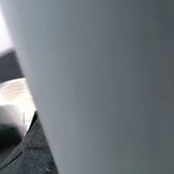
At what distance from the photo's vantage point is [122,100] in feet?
0.177

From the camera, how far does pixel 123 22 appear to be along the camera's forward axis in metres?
0.048

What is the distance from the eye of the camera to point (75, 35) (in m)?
0.051

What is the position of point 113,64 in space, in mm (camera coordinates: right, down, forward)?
(4, -4, 51)

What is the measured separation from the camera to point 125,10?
47 mm

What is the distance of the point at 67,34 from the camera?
2.04 inches

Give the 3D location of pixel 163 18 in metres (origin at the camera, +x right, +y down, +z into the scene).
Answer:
(0.011, -0.010, 0.046)

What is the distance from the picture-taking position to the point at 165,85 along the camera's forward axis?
0.051m

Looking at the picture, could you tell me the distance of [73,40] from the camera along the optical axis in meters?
0.052

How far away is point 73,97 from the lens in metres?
0.057

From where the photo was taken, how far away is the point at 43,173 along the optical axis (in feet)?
0.222
